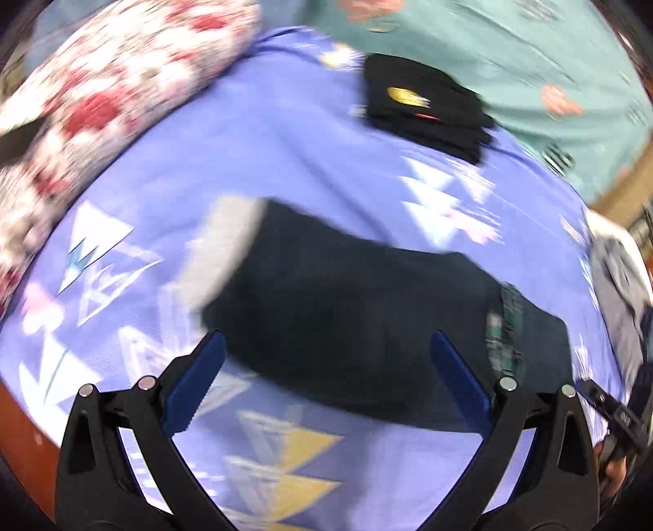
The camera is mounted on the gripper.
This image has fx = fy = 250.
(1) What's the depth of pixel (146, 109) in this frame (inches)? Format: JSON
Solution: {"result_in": 9.0}
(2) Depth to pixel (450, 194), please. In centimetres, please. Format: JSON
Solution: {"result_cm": 34.8}
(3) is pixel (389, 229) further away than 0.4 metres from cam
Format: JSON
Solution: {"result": false}
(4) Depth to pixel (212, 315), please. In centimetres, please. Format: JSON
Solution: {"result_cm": 14.7}
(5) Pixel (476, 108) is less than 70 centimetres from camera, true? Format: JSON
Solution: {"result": true}
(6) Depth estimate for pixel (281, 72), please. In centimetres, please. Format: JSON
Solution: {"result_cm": 38.4}
